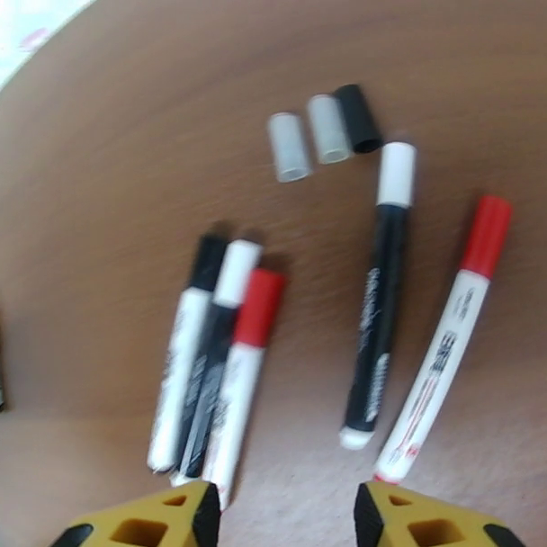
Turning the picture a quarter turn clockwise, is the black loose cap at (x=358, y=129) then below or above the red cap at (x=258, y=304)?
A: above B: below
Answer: B
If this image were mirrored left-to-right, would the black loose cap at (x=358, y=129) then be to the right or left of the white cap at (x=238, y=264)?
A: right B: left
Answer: B
